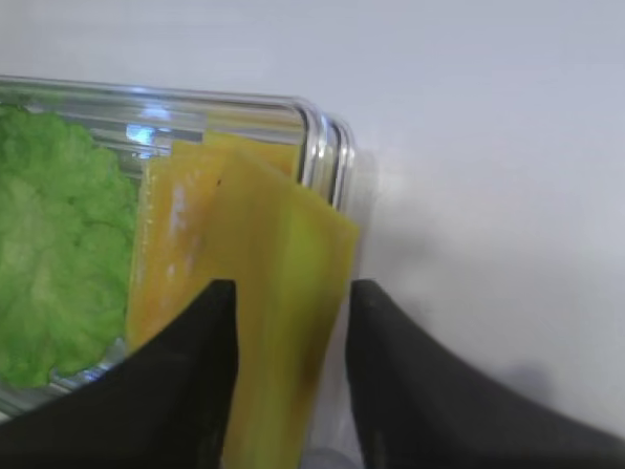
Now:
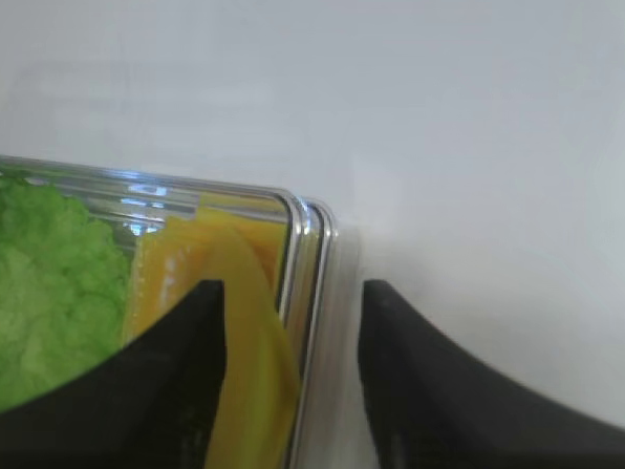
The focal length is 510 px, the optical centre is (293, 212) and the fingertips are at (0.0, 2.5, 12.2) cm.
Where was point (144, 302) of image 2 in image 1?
[153, 229]
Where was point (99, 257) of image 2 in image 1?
[105, 185]
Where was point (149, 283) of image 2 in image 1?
[158, 210]
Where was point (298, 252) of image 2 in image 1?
[314, 168]
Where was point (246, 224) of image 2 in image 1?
[258, 148]
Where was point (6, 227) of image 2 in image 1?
[8, 156]
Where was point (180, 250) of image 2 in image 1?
[189, 175]
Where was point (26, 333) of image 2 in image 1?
[34, 263]
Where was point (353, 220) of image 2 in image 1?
[368, 145]
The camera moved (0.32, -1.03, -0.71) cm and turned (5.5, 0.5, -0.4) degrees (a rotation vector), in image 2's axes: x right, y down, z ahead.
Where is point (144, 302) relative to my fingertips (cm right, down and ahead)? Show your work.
Same point in image 1: (153, 229)
Lens distortion: small
Without the rotation = (153, 229) rotated by (-5.5, -0.5, 0.4) degrees = (147, 277)
Shift in y = 277 - 302 = -25 px
Pixels from centre = 277 - 212 = 65 px
Depth = (focal length * move down - pixels from centre * move ahead) / shift = (510 * (-1.03) - 65 * (-0.71)) / (-25) = (-525.3 - (-46.15)) / (-25) = -479.15 / (-25) = 19.2 cm
Right of the camera = (x - centre x) * depth / focal length = (144 - 293) * 19.2 / 510 = -5.6 cm
Down from the camera = (y - centre y) * depth / focal length = (302 - 212) * 19.2 / 510 = 3.4 cm
Offset = (right, down, depth) - fingertips = (-5.6, 3.4, 19.2) - (0.0, 2.5, 12.2) = (-5.6, 0.9, 7.0) cm
Between the fingers? no
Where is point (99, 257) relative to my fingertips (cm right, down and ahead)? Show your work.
Same point in image 1: (105, 185)
Lens distortion: small
Without the rotation = (105, 185) rotated by (-5.5, -0.5, 0.4) degrees = (100, 233)
Shift in y = 233 - 257 = -24 px
Pixels from centre = 233 - 212 = 21 px
Depth = (focal length * move down - pixels from centre * move ahead) / shift = (510 * (-1.03) - 21 * (-0.71)) / (-24) = (-525.3 - (-14.91)) / (-24) = -510.39 / (-24) = 21.3 cm
Right of the camera = (x - centre x) * depth / focal length = (99 - 293) * 21.3 / 510 = -8.1 cm
Down from the camera = (y - centre y) * depth / focal length = (257 - 212) * 21.3 / 510 = 1.9 cm
Offset = (right, down, depth) - fingertips = (-8.1, 1.9, 21.3) - (0.0, 2.5, 12.2) = (-8.1, -0.6, 9.1) cm
Between the fingers? no
